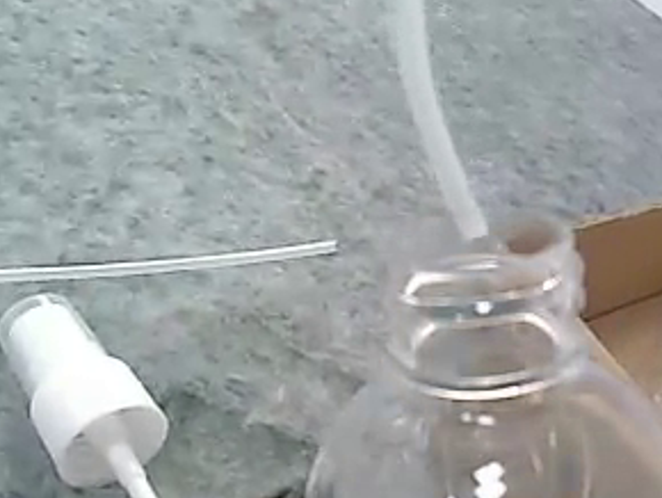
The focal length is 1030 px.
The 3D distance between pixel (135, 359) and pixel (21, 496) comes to 4.3 cm.
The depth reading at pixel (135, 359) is 24.7 cm.
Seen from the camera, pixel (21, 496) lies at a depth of 21.4 cm.
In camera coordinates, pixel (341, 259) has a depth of 29.3 cm.
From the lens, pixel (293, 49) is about 36.4 cm away.
